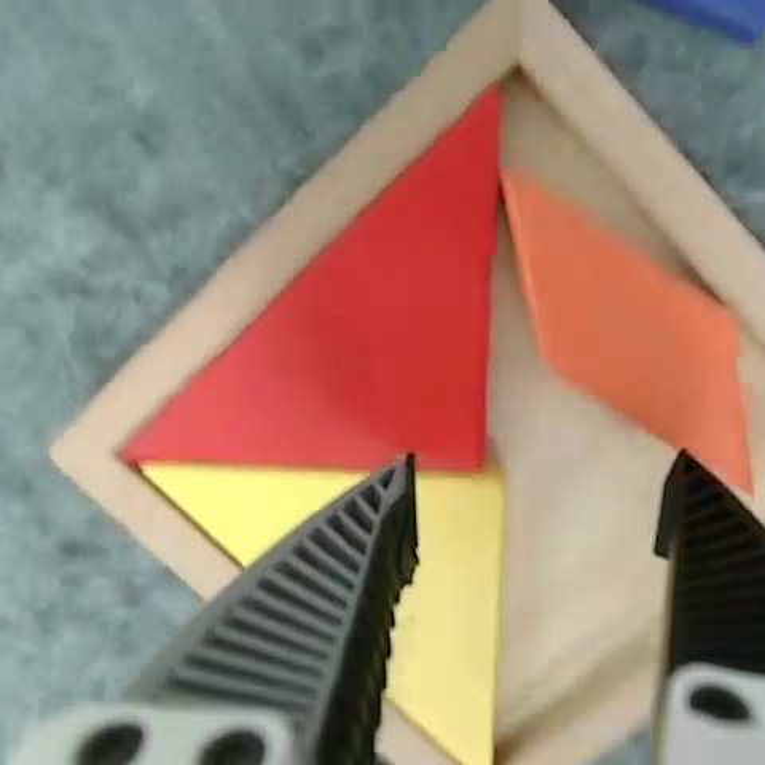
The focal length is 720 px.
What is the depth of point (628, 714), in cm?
13.7
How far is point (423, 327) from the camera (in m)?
0.120
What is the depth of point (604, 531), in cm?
13.3
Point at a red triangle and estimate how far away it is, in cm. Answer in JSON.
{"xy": [360, 370], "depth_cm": 12.3}
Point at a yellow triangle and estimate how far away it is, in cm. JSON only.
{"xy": [442, 670], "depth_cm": 13.9}
